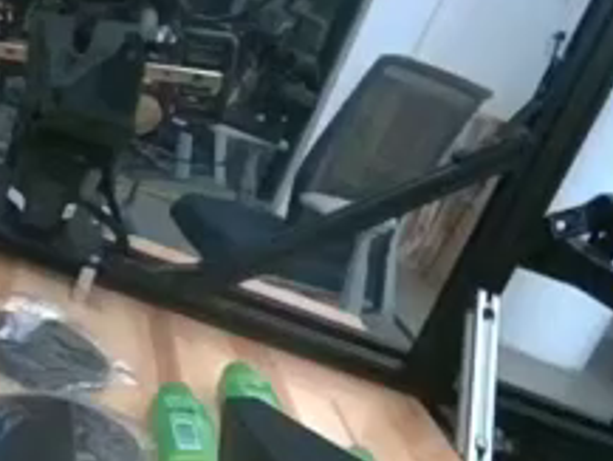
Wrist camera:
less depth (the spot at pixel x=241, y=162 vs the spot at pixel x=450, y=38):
the spot at pixel x=241, y=162
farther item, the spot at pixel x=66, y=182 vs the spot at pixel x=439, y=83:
the spot at pixel x=439, y=83
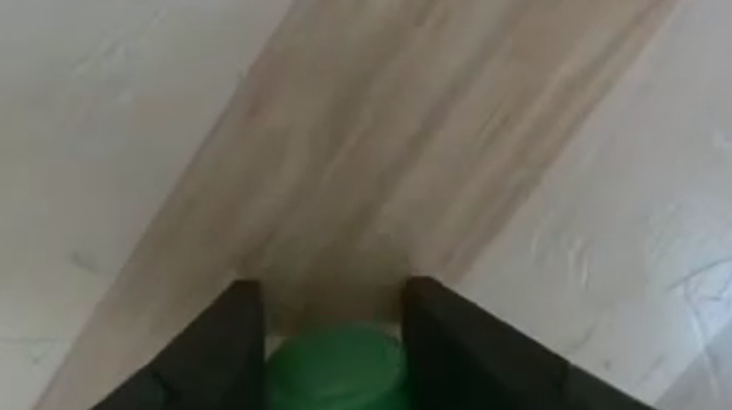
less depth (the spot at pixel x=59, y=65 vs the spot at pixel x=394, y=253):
the spot at pixel x=59, y=65
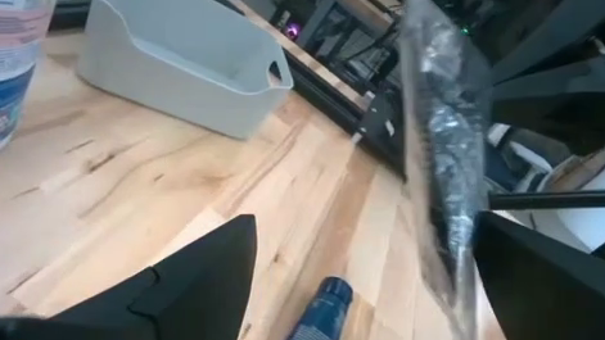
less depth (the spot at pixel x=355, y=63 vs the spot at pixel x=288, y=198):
the spot at pixel x=288, y=198
